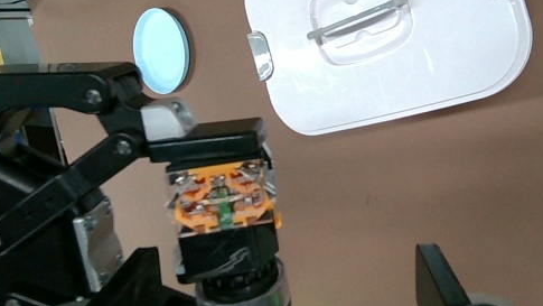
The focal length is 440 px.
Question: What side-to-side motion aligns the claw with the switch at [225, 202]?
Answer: Left 18 millimetres

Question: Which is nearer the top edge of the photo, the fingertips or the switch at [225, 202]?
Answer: The switch at [225, 202]

